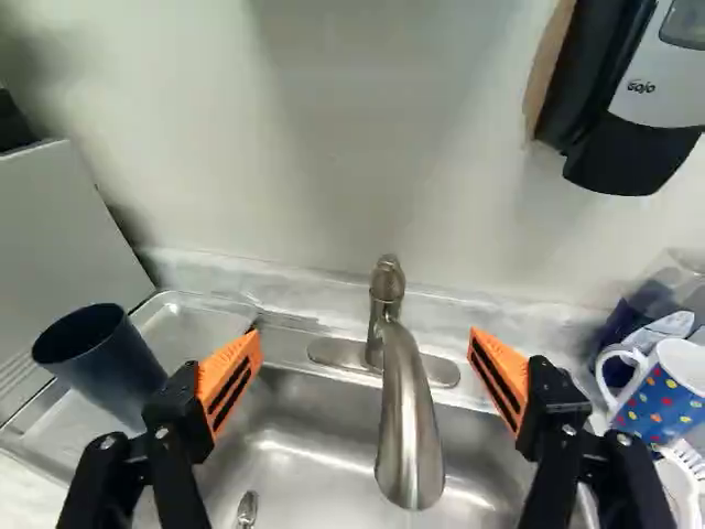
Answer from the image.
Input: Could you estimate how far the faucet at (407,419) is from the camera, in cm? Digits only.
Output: 18.8
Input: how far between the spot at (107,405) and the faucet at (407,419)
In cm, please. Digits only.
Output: 36.9
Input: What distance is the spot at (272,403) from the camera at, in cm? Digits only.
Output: 50.0
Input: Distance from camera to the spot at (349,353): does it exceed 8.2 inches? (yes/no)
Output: Yes.
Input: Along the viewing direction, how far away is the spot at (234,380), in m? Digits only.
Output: 0.146
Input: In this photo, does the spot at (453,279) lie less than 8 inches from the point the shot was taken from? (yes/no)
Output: No.
